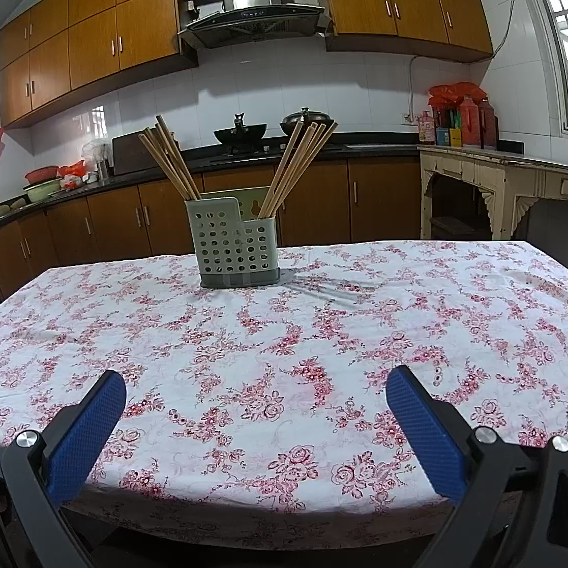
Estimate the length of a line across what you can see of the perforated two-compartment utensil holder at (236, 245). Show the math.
Real size: about 12.7 cm
Opposite edges: (194, 244), (275, 233)
Apparent size = sqrt((275 - 194)^2 + (244 - 233)^2) = 82 px
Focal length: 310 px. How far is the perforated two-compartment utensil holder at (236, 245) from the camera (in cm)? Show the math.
Distance = focal length * real size / apparent size = 310 * 12.7 / 82 = 48.0 cm
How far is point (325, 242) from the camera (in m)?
1.677
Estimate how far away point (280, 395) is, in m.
0.276
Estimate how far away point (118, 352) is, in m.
0.361
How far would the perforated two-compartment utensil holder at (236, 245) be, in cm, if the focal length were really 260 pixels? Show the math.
Distance = focal length * real size / apparent size = 260 * 12.7 / 82 = 40.3 cm
